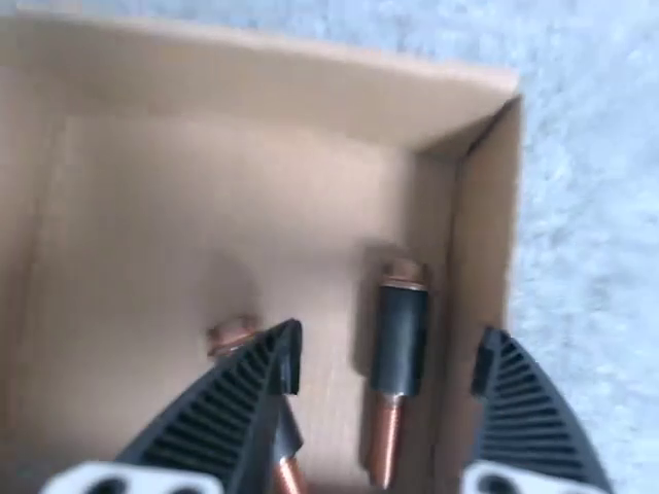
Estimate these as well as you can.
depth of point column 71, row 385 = 15.7 cm
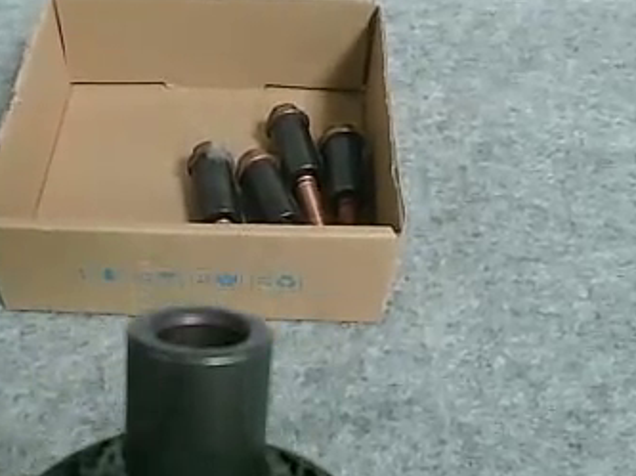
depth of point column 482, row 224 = 38.2 cm
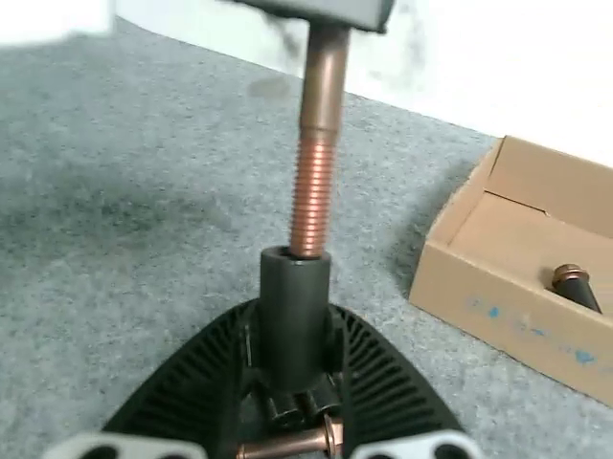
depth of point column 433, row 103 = 45.0 cm
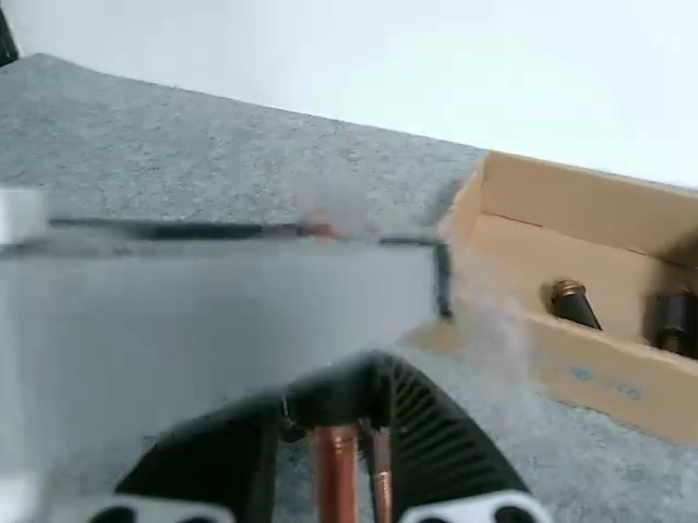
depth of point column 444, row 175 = 42.7 cm
